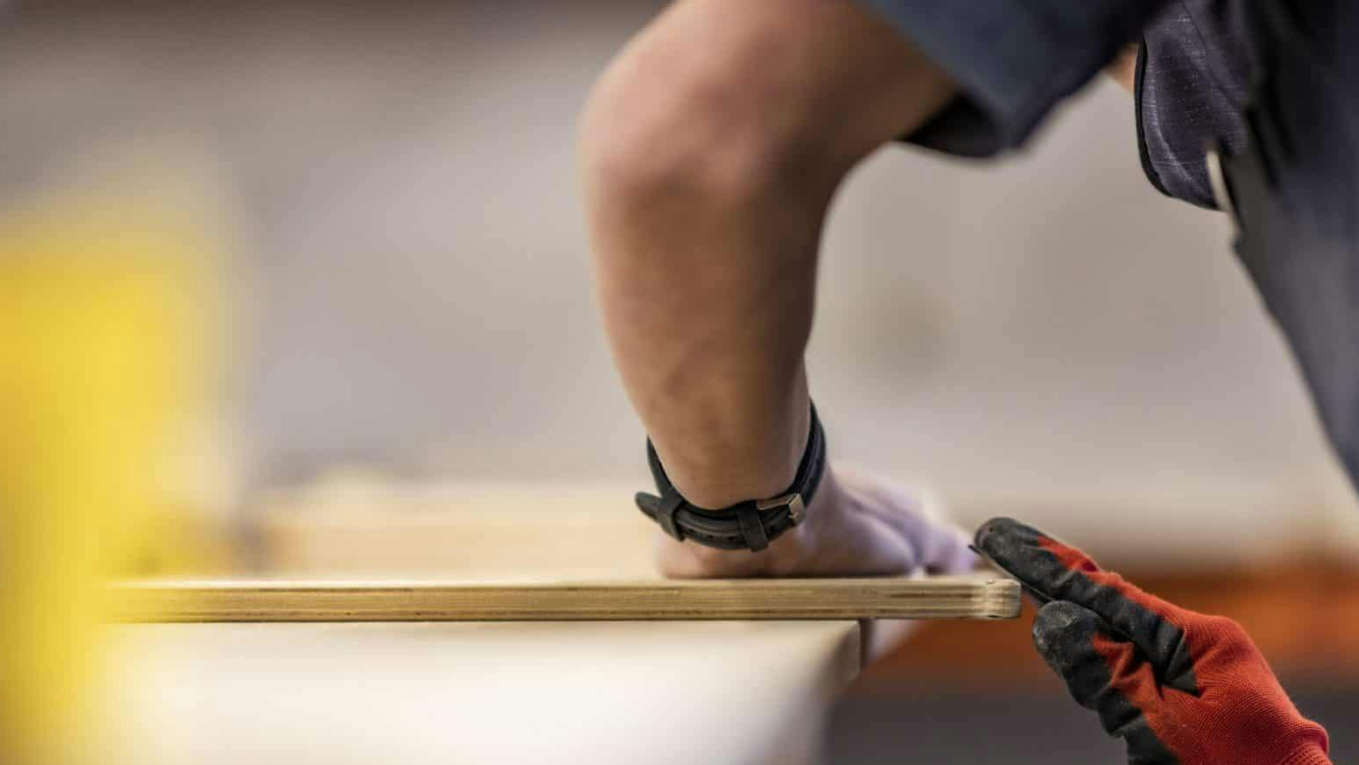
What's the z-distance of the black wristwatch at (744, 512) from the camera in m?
0.71m.
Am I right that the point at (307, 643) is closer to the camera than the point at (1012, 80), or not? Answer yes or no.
No.
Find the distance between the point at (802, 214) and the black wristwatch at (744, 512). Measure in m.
0.15m.
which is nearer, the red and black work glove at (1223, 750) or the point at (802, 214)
The point at (802, 214).
